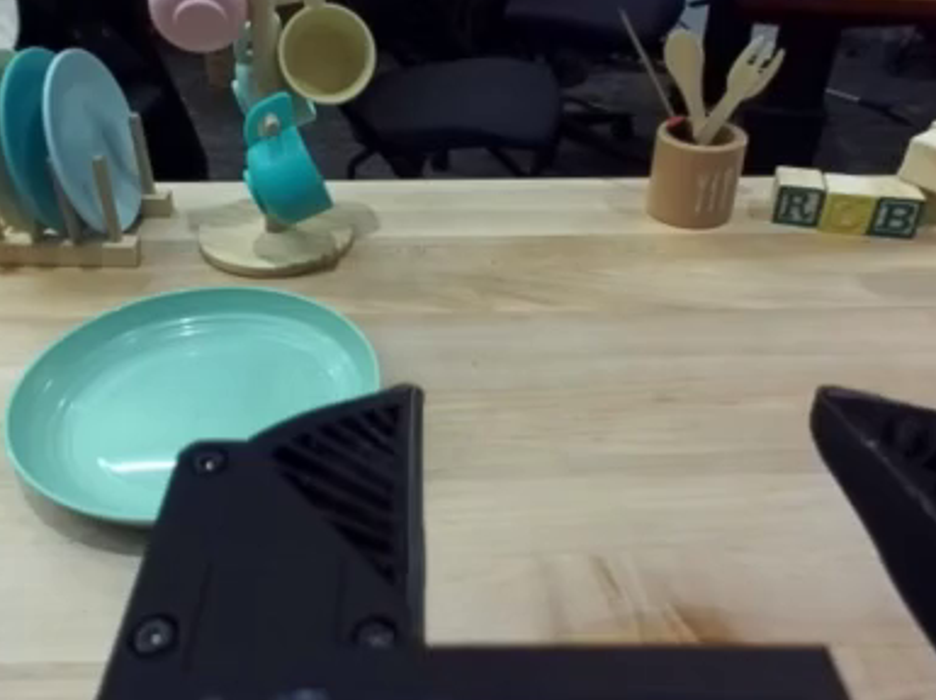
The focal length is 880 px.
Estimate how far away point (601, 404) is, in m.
0.457
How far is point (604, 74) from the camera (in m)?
3.160
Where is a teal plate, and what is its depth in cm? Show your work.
Pixel: (203, 360)
Edge pixels: (26, 477), (319, 304)
Apparent size = √((319 - 26)² + (477 - 304)²) = 340 px
Actual size ≈ 17.1 cm
Distance from the camera = focal length × actual size / apparent size = 880 × 17.1 / 340 = 44.3 cm
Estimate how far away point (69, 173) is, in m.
0.521
